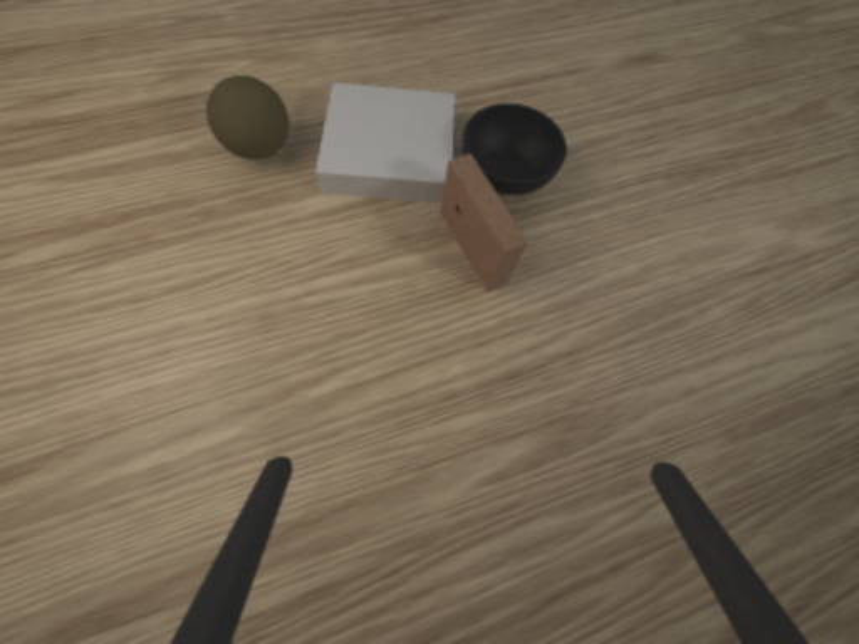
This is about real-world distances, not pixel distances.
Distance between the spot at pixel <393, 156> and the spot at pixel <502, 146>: 114 mm
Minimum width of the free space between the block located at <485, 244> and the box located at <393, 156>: 6 mm
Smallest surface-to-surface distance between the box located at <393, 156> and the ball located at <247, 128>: 30 mm
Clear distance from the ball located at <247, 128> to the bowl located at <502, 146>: 155 mm
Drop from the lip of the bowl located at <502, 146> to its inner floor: 34 mm
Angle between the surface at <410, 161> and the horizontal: 0 deg
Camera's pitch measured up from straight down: 23 deg
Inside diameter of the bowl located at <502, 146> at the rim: 86 mm
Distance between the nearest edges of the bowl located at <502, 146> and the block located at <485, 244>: 14 mm
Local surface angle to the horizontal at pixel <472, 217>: 89 deg
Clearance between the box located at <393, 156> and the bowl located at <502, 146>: 8 mm
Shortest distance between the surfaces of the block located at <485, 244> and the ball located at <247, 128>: 150 mm
